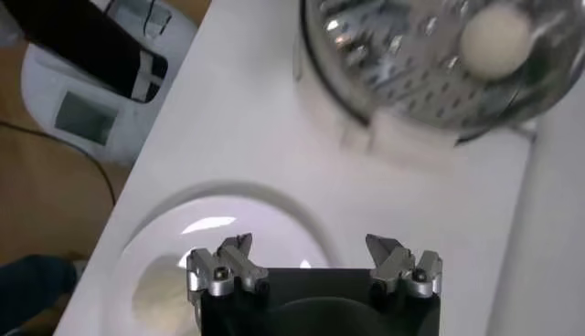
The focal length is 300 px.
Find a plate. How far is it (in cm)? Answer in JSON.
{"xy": [228, 224], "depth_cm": 43.2}
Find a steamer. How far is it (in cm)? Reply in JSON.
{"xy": [411, 83], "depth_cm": 34.7}
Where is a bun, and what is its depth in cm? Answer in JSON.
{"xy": [494, 37], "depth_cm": 32.1}
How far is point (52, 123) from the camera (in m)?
0.925
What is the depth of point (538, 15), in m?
0.350
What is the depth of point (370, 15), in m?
0.349
